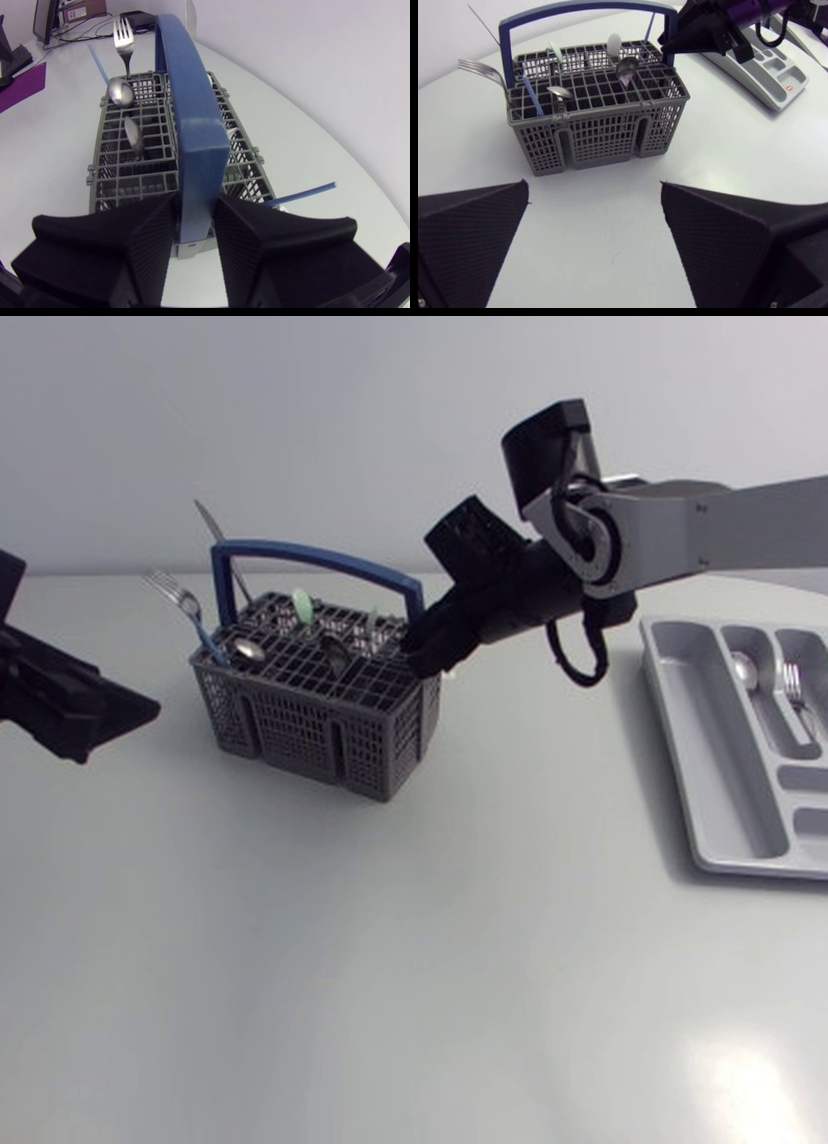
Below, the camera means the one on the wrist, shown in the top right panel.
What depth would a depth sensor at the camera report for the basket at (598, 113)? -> 0.256 metres
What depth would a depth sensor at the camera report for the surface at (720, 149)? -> 0.391 metres
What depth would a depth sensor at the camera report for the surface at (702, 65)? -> 0.538 metres
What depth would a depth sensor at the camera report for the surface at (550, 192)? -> 0.321 metres
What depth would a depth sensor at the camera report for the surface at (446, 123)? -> 0.369 metres
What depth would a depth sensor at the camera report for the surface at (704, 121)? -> 0.427 metres
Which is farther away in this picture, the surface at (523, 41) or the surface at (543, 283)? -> the surface at (523, 41)
